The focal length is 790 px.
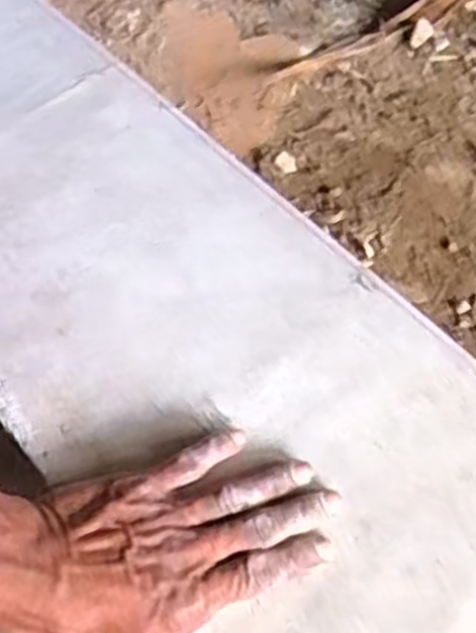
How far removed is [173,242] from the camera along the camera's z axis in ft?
1.768

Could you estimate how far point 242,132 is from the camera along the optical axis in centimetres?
82.6

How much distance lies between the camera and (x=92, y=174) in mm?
568

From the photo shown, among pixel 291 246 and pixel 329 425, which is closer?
pixel 329 425

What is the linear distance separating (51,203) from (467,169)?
437mm

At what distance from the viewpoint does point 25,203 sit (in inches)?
21.97

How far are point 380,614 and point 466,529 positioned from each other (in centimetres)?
6.8

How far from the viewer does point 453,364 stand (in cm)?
49.7

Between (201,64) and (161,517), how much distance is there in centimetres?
59.5

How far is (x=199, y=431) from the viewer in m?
0.476

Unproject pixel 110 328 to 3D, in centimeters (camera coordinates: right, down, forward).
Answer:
(-8.2, 0.7, 50.6)

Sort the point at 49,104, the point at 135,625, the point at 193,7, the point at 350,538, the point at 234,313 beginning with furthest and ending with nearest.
the point at 193,7
the point at 49,104
the point at 234,313
the point at 350,538
the point at 135,625

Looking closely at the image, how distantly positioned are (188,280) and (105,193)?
0.097 m

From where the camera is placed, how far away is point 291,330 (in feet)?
1.669

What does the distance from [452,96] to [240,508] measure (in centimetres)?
58.1

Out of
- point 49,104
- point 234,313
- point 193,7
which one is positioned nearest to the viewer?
point 234,313

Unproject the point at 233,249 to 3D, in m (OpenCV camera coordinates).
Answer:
(-0.003, -0.046, 0.537)

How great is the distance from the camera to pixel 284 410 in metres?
0.482

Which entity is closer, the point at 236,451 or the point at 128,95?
the point at 236,451

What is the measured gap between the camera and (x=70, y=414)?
475mm

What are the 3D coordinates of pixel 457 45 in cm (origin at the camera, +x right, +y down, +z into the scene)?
(25.1, -31.0, 88.2)

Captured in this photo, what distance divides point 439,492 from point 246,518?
0.114 m

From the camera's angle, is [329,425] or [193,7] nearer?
[329,425]
